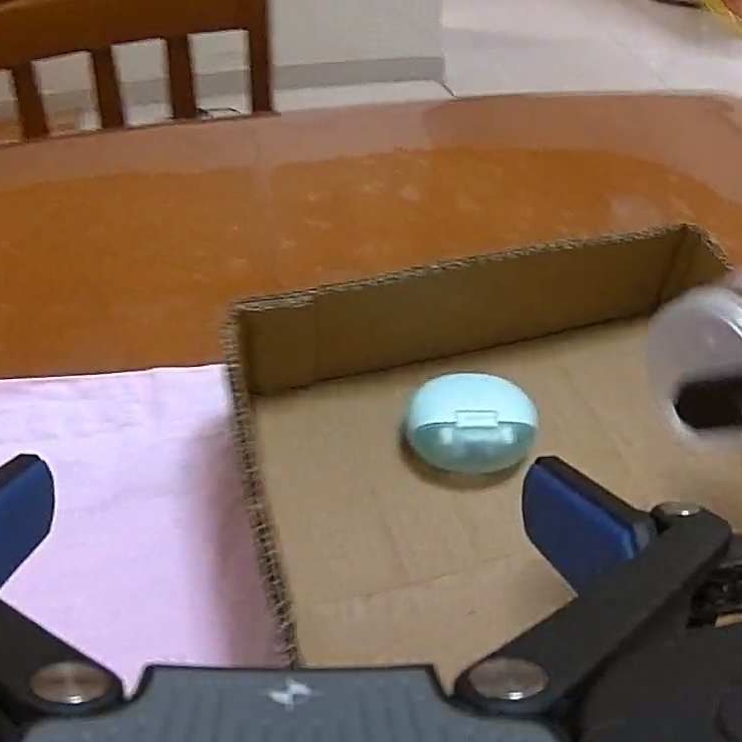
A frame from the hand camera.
### Along the viewing direction, how far away is the cardboard box at (388, 559)? Roughly is fine.
The depth is 11 inches.

### Check whether the width of the teal oval case is under 1 inch. Yes or no?
no

